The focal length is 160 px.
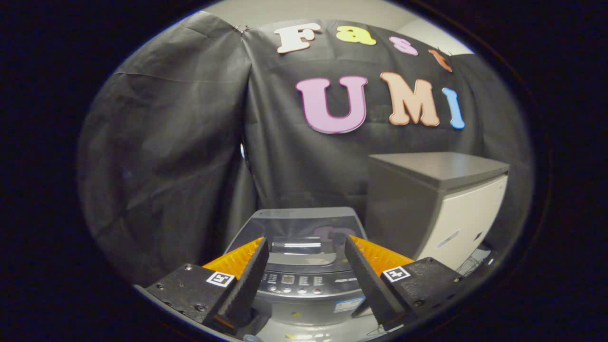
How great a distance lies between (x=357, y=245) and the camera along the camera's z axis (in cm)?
12.1

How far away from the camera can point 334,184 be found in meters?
0.488

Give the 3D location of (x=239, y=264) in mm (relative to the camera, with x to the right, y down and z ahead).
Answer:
(-49, 73, 89)

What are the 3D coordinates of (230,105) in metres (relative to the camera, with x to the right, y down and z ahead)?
(-0.246, -0.263, 0.402)

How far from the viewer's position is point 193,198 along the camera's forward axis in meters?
0.360

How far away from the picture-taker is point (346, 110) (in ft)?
1.351

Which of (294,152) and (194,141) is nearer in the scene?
(194,141)

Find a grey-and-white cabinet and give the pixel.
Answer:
(437,204)

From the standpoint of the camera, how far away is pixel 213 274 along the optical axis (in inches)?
2.43

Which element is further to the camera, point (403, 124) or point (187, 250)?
point (403, 124)

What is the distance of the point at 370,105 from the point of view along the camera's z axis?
40.2 cm

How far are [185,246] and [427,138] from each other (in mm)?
867

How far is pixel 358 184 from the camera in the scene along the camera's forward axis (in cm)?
46.7

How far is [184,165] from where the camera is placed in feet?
1.088

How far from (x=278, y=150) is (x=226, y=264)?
455 mm

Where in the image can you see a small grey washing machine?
[304,266]

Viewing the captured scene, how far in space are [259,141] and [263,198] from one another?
0.773ft

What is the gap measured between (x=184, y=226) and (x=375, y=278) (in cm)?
45.9
